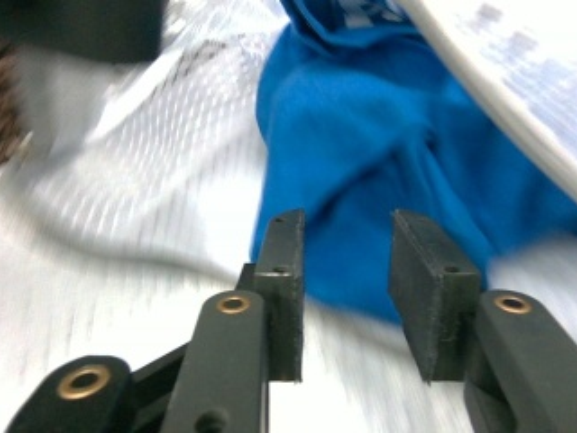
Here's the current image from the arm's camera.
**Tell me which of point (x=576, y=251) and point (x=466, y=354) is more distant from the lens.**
Point (x=576, y=251)

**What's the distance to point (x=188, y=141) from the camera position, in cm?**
Around 20.5 cm

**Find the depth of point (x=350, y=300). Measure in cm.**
Around 11.4 cm

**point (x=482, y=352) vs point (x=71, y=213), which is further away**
Point (x=71, y=213)

